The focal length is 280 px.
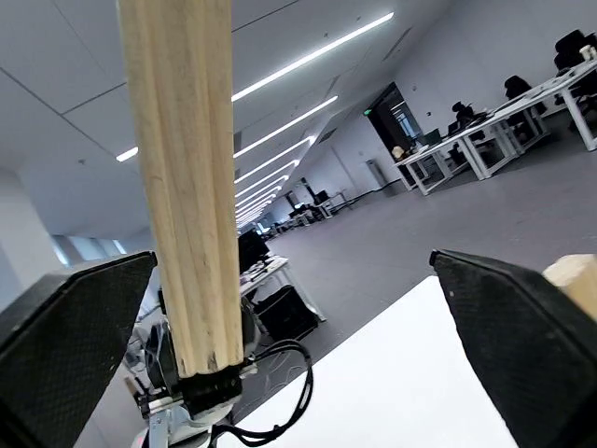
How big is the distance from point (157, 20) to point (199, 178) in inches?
2.11

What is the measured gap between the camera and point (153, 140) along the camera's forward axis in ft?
0.356

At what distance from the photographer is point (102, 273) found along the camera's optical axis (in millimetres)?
72

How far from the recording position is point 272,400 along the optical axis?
699 millimetres

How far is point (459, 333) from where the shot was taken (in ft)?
0.275

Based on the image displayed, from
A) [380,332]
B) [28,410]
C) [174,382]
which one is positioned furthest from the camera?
[380,332]

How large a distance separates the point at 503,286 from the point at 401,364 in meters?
0.561

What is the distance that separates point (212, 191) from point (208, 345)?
0.103m

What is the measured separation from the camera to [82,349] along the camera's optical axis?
0.212 feet

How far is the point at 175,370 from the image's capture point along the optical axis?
0.218 metres

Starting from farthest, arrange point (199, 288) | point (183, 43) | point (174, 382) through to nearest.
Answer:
point (174, 382) > point (199, 288) > point (183, 43)

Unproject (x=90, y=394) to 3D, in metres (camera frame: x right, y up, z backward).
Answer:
(-0.049, -0.036, -0.067)

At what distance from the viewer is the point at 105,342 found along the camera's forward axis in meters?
0.073

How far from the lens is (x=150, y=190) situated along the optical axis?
11.9 cm

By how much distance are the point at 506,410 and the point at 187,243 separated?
130 millimetres

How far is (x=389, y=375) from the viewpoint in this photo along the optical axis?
0.545 metres

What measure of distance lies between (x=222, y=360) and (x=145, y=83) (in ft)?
0.519

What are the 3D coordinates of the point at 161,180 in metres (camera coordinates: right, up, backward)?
(-0.055, 0.025, -0.116)

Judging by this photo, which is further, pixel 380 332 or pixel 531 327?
pixel 380 332

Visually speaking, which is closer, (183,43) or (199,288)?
(183,43)

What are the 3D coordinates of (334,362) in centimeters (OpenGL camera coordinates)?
(9.4, -29.4, -69.2)

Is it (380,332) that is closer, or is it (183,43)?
(183,43)

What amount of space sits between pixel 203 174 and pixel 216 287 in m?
0.066
